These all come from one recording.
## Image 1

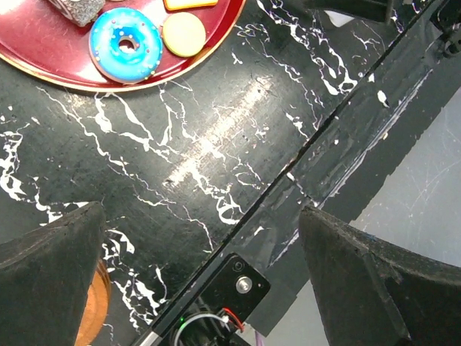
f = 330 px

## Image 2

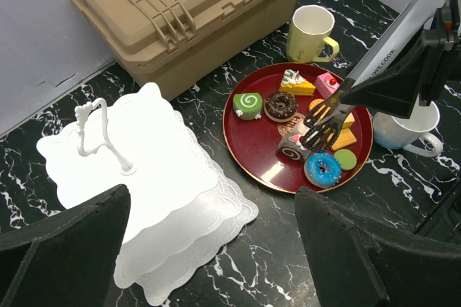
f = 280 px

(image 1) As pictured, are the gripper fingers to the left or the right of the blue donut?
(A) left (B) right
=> (B) right
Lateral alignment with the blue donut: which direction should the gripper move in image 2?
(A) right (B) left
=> (A) right
